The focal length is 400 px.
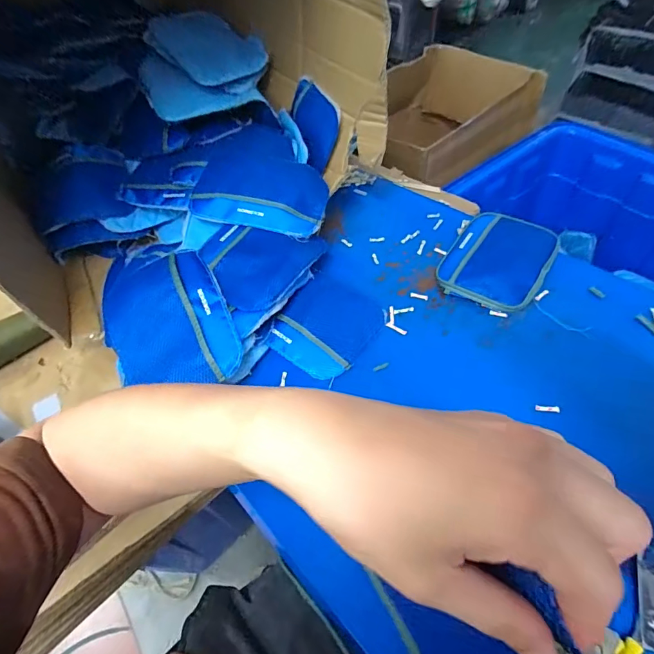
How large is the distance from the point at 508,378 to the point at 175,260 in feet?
1.47

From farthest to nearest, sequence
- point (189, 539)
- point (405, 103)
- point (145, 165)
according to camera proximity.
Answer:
point (405, 103) → point (189, 539) → point (145, 165)

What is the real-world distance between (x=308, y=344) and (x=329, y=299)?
8.3 cm

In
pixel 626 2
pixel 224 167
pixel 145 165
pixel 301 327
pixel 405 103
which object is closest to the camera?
pixel 301 327

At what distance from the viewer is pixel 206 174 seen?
2.096ft

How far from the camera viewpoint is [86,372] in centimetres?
56.9

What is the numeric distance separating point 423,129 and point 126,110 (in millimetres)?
1195

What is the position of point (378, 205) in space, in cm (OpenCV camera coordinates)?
(9.6, -22.5, 74.4)

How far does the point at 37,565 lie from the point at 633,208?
143.9 cm

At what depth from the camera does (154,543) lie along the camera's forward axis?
0.50 m

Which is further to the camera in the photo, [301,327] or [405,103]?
[405,103]

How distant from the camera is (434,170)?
103.2 cm

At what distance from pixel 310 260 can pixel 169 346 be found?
8.61 inches

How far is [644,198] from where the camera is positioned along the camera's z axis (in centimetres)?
109.7

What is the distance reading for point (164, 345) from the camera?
1.578 feet

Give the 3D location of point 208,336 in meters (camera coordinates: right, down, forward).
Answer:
(-0.142, 0.011, 0.481)

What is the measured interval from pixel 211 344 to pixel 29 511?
264 mm

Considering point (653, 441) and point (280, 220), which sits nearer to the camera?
point (653, 441)

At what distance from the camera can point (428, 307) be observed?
56.7 centimetres

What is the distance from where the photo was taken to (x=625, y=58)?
168.8cm

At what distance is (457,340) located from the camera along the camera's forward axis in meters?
0.53

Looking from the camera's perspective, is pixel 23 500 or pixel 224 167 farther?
pixel 224 167

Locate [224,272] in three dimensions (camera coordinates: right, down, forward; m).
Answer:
(-0.135, -0.072, 0.531)
